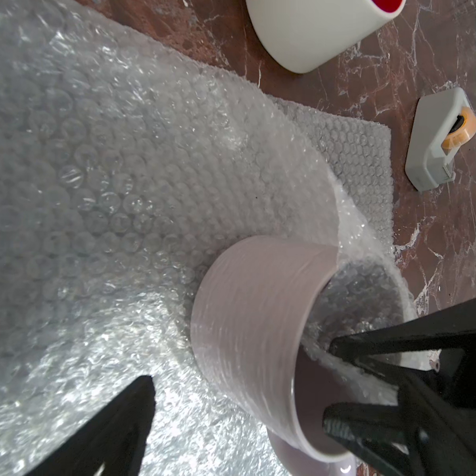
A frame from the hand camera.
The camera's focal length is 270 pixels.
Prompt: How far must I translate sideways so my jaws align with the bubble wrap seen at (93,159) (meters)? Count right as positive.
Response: -0.093

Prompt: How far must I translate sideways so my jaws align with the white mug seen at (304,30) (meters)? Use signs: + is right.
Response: 0.020

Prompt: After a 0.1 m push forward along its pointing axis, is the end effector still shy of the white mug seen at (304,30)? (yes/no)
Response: yes

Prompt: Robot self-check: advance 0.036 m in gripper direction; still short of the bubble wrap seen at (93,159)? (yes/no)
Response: yes

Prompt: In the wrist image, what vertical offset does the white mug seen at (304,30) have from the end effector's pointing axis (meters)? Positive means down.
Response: -0.122

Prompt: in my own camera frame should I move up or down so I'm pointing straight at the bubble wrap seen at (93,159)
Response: up

